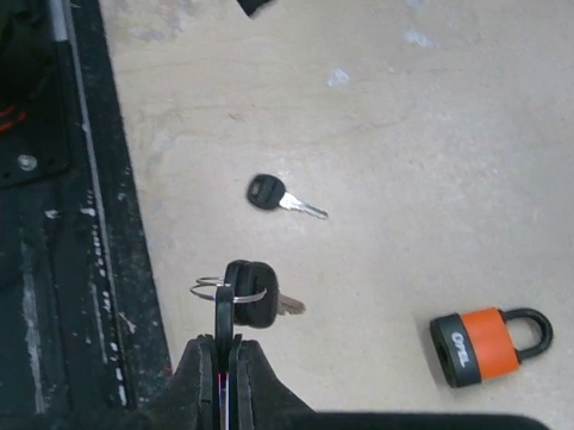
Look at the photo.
Input: In this gripper camera view, is the orange padlock too wide to fit between fingers that open to 0.02 m?
Output: yes
Input: For a robot that picked up the orange padlock, which way would it carry it to reach the key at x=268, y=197, left or right in the frame?
Output: left
Input: If the key were slid to the orange padlock, which way would it move in the image, down or up?
Output: down
